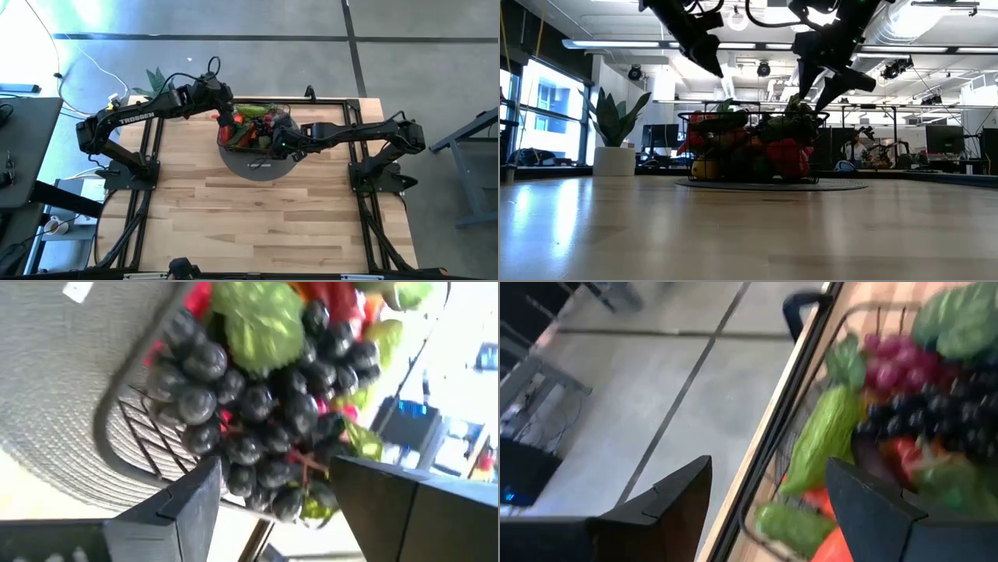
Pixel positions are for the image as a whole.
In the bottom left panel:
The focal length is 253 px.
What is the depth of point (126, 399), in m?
0.206
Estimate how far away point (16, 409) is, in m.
0.165
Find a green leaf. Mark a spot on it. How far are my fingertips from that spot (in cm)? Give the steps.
Where the fingertips would meet: pixel (278, 466), depth ≈ 10.9 cm
Green leaf: pixel (256, 321), depth ≈ 12.2 cm
Ahead = object depth - fingertip depth = 12.2 - 10.9 = 1.3 cm
Right of the fingertips ≈ -0.9 cm
Down from the fingertips ≈ -6.8 cm
Straight-line distance = √(ahead² + right² + down²) = √(1.3² + (-0.9)² + (-6.8)²) = 7.0 cm
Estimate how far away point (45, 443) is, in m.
0.181
